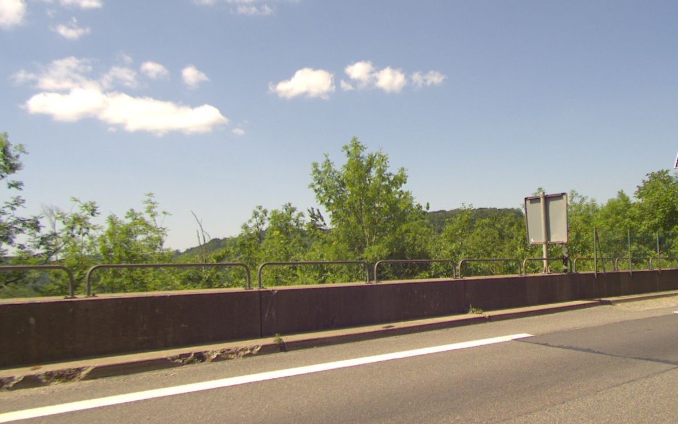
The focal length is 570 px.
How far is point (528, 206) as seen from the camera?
599 inches

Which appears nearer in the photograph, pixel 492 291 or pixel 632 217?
pixel 492 291

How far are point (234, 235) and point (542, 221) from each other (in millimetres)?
14113

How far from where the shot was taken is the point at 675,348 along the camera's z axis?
8.16 m

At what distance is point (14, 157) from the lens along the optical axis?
744 inches

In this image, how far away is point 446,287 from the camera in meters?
11.4

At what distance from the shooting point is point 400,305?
1056 cm

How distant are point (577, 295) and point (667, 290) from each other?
201 inches

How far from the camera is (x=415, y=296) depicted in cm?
1087

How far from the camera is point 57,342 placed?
22.8ft

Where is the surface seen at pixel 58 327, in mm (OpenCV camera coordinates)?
(-3350, 1337, 6954)

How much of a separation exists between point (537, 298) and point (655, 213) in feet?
75.3

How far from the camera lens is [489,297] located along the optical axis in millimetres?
12337

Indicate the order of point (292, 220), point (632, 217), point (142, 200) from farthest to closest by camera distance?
1. point (632, 217)
2. point (292, 220)
3. point (142, 200)

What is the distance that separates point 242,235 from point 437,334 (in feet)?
54.0

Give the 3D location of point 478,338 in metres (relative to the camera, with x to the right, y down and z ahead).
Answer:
(2.31, 2.00, 9.08)

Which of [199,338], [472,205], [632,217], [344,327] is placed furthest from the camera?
[632,217]

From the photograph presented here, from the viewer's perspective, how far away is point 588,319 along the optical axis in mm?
11348

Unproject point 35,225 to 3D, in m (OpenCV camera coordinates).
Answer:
(-9.29, 0.43, 18.04)

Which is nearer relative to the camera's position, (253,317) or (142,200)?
(253,317)

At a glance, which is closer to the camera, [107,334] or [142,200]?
[107,334]

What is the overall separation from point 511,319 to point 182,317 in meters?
6.75

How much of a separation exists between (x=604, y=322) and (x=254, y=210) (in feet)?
62.4
